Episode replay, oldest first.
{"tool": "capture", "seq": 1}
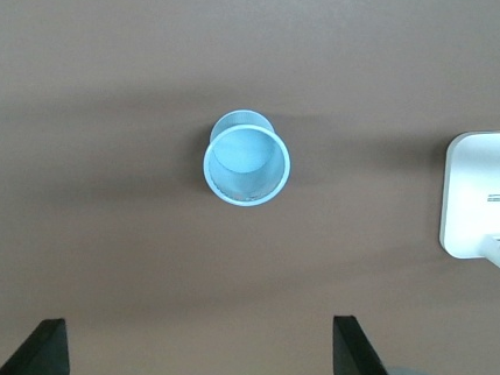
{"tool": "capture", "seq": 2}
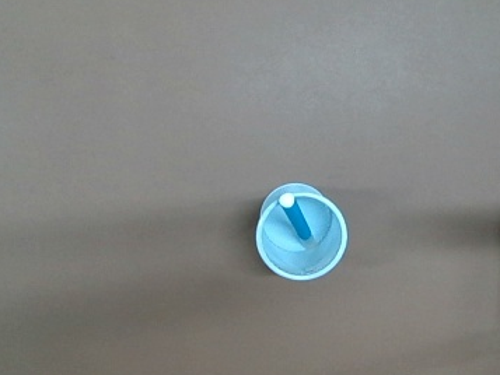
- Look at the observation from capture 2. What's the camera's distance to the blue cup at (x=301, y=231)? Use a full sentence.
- The distance from the camera to the blue cup at (x=301, y=231) comes out to 602mm.
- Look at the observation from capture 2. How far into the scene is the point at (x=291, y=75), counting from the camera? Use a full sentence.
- The range from the camera to the point at (x=291, y=75) is 609mm.
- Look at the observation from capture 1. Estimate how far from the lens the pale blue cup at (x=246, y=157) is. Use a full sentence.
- The distance from the camera to the pale blue cup at (x=246, y=157) is 557mm.
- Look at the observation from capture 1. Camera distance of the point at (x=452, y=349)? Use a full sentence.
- Relative to the camera, the point at (x=452, y=349) sits at a depth of 672mm.
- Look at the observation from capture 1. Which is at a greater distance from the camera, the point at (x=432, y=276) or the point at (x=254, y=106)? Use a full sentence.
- Looking at the point at (x=432, y=276) and the point at (x=254, y=106), the one further back is the point at (x=432, y=276).
